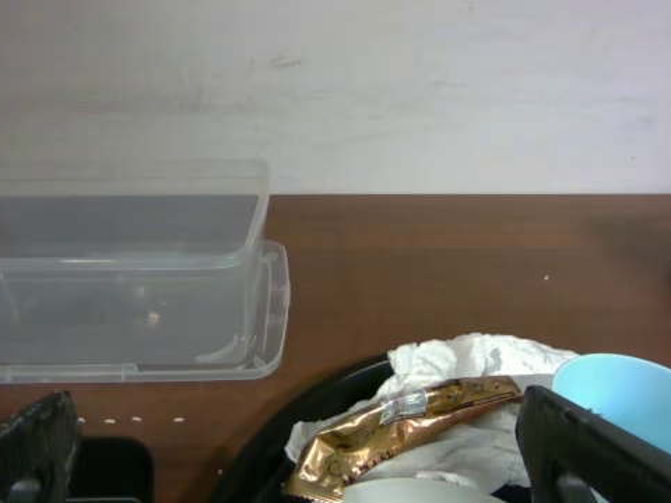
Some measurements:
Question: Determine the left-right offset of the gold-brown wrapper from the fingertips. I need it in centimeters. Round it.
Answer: 6 to the right

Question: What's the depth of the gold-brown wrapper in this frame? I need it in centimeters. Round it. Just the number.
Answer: 26

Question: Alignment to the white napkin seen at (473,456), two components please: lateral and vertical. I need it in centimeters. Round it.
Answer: 10 to the right, then 15 down

